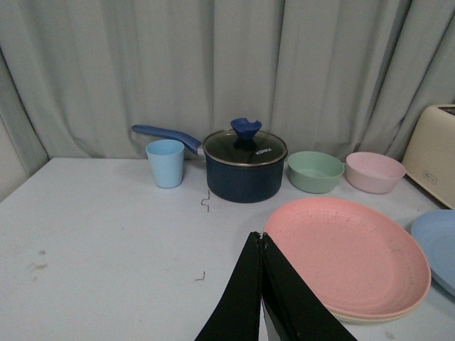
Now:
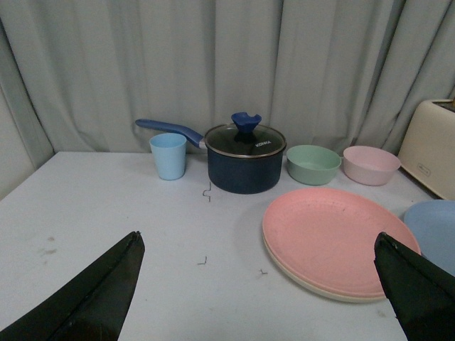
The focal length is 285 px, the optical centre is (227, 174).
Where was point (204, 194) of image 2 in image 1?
[202, 203]
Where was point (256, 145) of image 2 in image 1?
[256, 153]
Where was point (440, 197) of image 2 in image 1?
[447, 207]
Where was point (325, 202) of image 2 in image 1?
[328, 212]
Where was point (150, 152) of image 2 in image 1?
[147, 158]
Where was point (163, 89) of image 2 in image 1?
[160, 94]
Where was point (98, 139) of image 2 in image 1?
[93, 145]
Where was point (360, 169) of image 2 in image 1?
[364, 177]
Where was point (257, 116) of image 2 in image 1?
[257, 122]
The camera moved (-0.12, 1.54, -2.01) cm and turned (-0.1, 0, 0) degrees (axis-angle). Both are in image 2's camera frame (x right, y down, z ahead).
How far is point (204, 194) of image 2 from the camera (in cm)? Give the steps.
Match in image 1: (202, 203)
Lens distortion: small
Without the rotation = (202, 203) rotated by (0.1, 0, 0) degrees = (202, 202)
Disparity in y = 202 − 194 = 8 px, too small to triangulate
Depth ≈ 57.1 cm
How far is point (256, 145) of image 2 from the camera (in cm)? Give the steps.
Match in image 1: (256, 153)
Lens distortion: small
Without the rotation = (256, 153) rotated by (0.1, 0, 0) degrees = (256, 152)
Disparity in y = 152 − 145 = 7 px, too small to triangulate
Depth ≈ 54.5 cm
